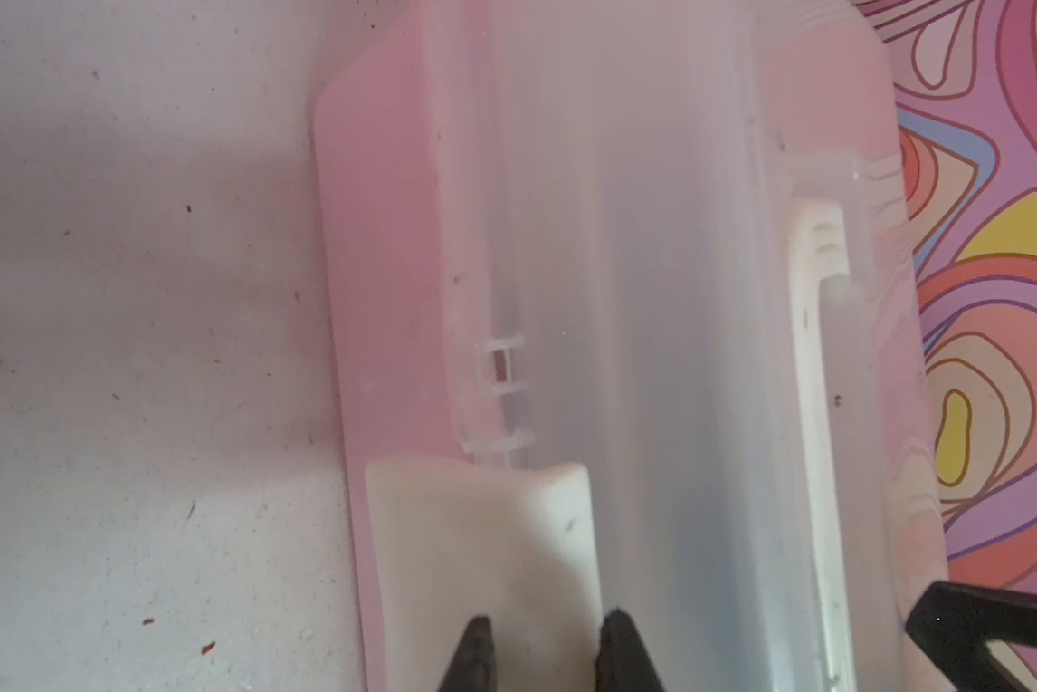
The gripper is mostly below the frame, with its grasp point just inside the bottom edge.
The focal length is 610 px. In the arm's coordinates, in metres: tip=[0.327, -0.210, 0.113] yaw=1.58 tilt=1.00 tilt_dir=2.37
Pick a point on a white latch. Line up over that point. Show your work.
White latch: at (476, 536)
Where the gripper would land: (536, 660)
Error right in the picture ≈ -0.005 m
Error up in the picture ≈ 0.017 m
Picture right, in the arm's axes = (cos(yaw), sin(yaw)) = (cos(1.58), sin(1.58)) = (-0.009, 1.000)
Picture up, in the arm's axes = (-sin(yaw), cos(yaw)) = (-1.000, -0.009)
Move = error right × picture right + error up × picture up = -0.005 × (-0.009, 1.000) + 0.017 × (-1.000, -0.009) = (-0.017, -0.005) m
Target = tip + move = (0.327, -0.210) + (-0.017, -0.005) = (0.310, -0.215) m
Length of the move = √((-0.017)² + (-0.005)²) = 0.018 m
Lined up before the move (within 0.02 m)? 0.018 < 0.02, so yes
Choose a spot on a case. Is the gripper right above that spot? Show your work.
Case: at (654, 245)
Where the gripper would land: (536, 660)
Error right in the picture ≈ 0.018 m
Error up in the picture ≈ 0.063 m
Picture right, in the arm's axes = (cos(yaw), sin(yaw)) = (cos(1.58), sin(1.58)) = (-0.009, 1.000)
Picture up, in the arm's axes = (-sin(yaw), cos(yaw)) = (-1.000, -0.009)
Move = error right × picture right + error up × picture up = 0.018 × (-0.009, 1.000) + 0.063 × (-1.000, -0.009) = (-0.063, 0.017) m
Target = tip + move = (0.327, -0.210) + (-0.063, 0.017) = (0.264, -0.193) m
Length of the move = √((-0.063)² + 0.017²) = 0.065 m
Lined up (within 0.02 m)? 0.065 ≥ 0.02, so no
